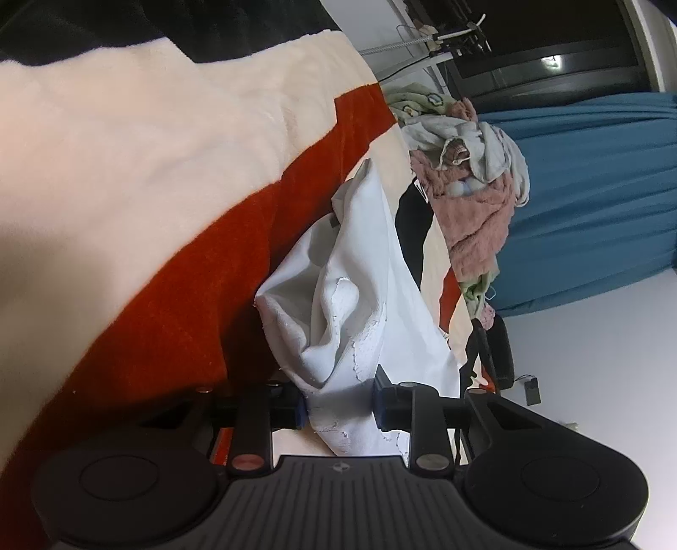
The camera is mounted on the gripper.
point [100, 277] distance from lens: 8.5 cm
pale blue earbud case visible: no
